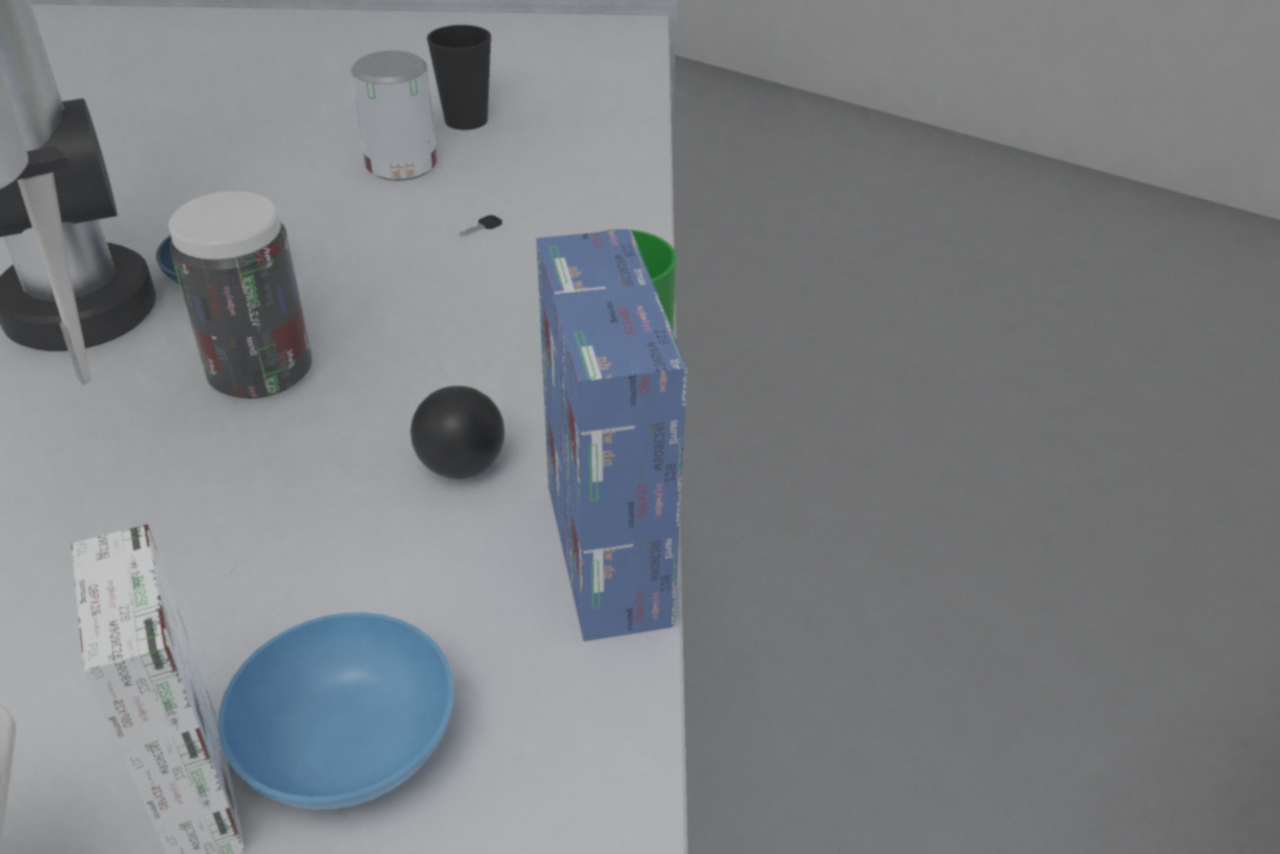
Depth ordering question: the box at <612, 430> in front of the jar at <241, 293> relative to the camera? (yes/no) Yes.
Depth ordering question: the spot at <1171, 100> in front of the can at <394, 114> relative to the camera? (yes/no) No.
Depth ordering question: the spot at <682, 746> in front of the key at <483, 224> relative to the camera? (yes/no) Yes.
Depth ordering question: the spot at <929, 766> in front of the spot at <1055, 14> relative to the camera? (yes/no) Yes.
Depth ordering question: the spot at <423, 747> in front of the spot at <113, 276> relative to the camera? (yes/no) Yes.
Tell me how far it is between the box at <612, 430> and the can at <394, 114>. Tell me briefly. They're about 641mm apart.
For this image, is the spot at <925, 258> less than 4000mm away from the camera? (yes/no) Yes.
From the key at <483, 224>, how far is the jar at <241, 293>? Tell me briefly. Best guess: 321mm.
